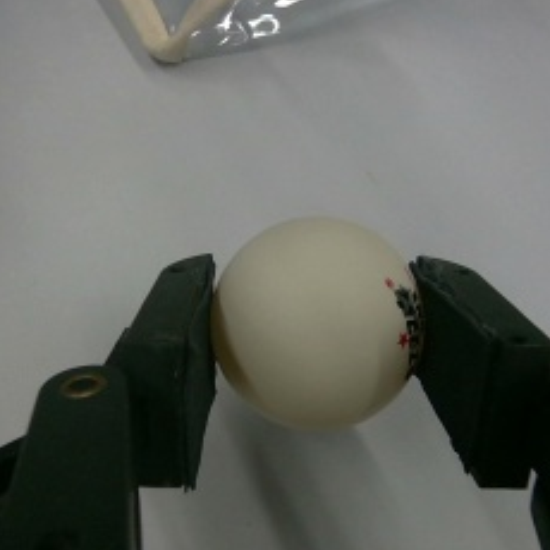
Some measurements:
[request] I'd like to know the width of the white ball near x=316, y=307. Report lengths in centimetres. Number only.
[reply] 3.0
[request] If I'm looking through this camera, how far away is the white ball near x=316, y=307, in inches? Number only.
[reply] 2.7
